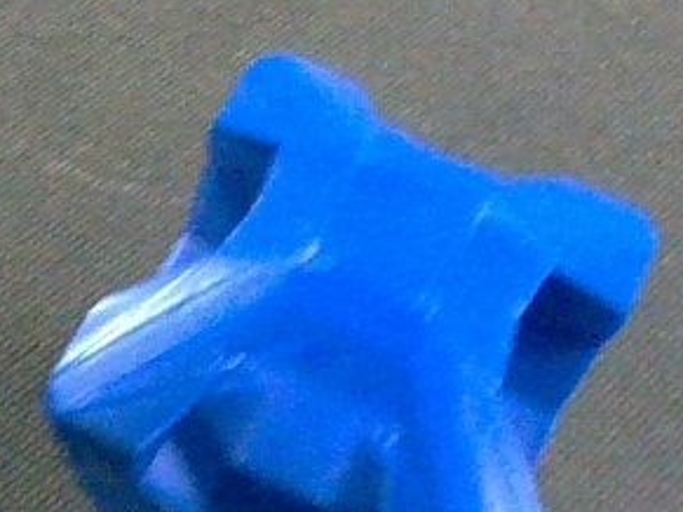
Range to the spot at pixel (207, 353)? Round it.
0.08m
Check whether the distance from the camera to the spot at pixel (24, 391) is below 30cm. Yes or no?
yes
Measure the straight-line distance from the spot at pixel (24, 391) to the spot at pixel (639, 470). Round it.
0.11m
